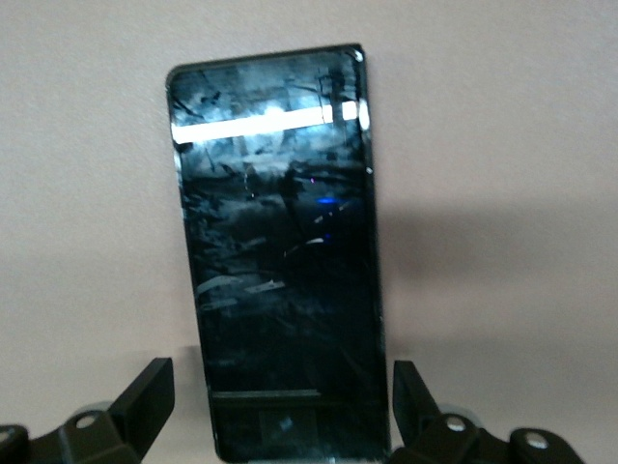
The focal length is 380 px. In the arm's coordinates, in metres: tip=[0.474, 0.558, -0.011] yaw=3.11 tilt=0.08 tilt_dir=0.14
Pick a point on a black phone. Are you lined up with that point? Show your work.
Black phone: at (271, 128)
Going straight down, the gripper lands at: (286, 369)
Gap right in the picture ≈ 0.000 m
Gap up in the picture ≈ 0.099 m
Picture right, in the arm's axes = (cos(yaw), sin(yaw)) = (cos(3.11), sin(3.11)) = (-1.000, 0.032)
Picture up, in the arm's axes = (-sin(yaw), cos(yaw)) = (-0.032, -1.000)
Move = gap right × picture right + gap up × picture up = 0.000 × (-1.000, 0.032) + 0.099 × (-0.032, -1.000) = (-0.003, -0.099) m
Target = tip + move = (0.474, 0.558) + (-0.003, -0.099) = (0.471, 0.459) m
Distance to move = √((-0.003)² + (-0.099)²) = 0.099 m
Lined up (within 0.02 m)? 0.099 ≥ 0.02, so no
